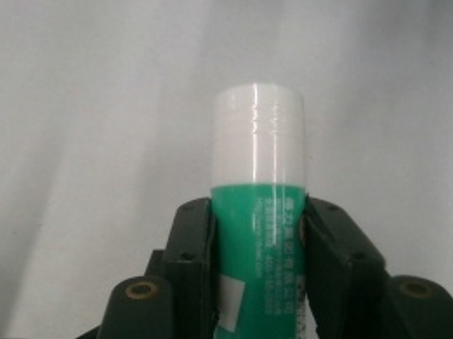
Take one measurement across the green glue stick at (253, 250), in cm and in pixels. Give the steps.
Actual size ~ 1.7 cm
Opposite edges: (219, 250), (301, 250)
Apparent size = 301 - 219 = 82 px
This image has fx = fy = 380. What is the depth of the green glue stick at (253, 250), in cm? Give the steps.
Distance = focal length * actual size / apparent size = 380 * 1.7 / 82 = 7.9 cm
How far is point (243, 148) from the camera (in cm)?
8.1
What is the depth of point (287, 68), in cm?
14.8
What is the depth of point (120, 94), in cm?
14.7
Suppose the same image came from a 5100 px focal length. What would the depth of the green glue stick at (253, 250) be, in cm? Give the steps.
Distance = focal length * actual size / apparent size = 5100 * 1.7 / 82 = 105.7 cm
